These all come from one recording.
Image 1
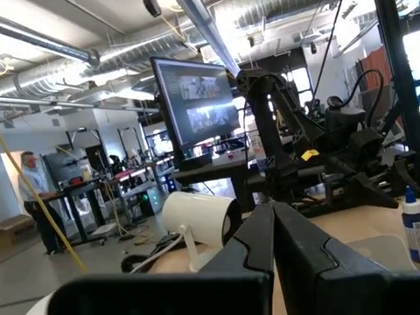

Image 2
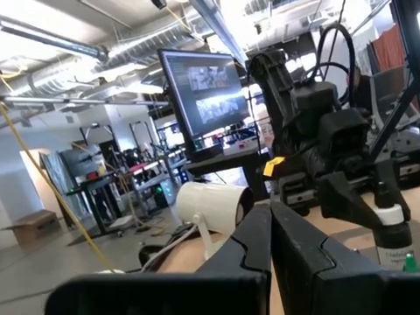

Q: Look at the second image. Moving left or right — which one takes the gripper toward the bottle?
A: Right
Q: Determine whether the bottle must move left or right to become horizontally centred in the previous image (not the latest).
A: Left
